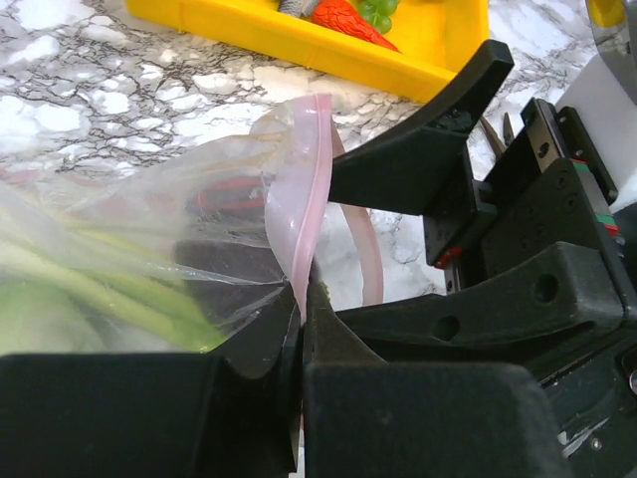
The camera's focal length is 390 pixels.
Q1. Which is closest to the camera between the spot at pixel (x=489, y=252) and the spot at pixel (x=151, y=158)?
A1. spot at pixel (x=489, y=252)

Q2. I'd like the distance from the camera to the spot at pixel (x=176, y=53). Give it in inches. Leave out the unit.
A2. 14.3

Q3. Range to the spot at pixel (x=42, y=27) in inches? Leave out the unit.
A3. 12.9

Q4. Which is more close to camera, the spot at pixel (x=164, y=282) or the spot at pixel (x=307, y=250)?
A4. spot at pixel (x=307, y=250)

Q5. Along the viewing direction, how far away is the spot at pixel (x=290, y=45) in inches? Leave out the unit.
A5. 14.4

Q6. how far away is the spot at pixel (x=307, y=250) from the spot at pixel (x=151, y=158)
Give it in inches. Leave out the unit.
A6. 10.2

